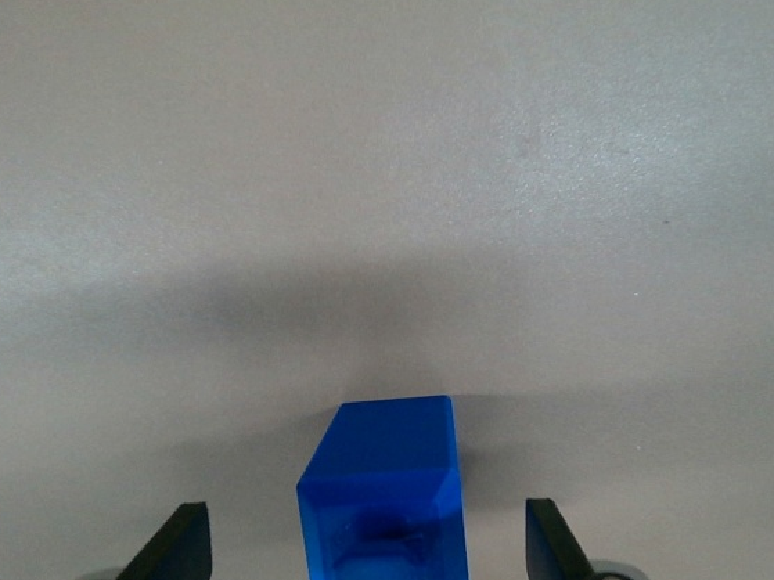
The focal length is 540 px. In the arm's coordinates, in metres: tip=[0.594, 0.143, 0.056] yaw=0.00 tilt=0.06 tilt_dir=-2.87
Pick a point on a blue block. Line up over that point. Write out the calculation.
Blue block: pixel (380, 486)
Spot straight below the gripper: (372, 496)
Gap right in the picture ~ 0.003 m
Gap up in the picture ~ 0.005 m
Picture right, in the arm's axes = (cos(yaw), sin(yaw)) = (cos(0.00), sin(0.00)) = (1.000, 0.000)
Picture up, in the arm's axes = (-sin(yaw), cos(yaw)) = (0.000, 1.000)
Move = gap right * picture right + gap up * picture up = 0.003 * (1.000, 0.000) + 0.005 * (0.000, 1.000) = (0.003, 0.005) m
Goal = tip + move = (0.594, 0.143) + (0.003, 0.005) = (0.597, 0.148) m
Length of the move = sqrt(0.003**2 + 0.005**2) = 0.006 m
Lined up to begin with (within 0.02 m)? 0.006 < 0.02, so yes
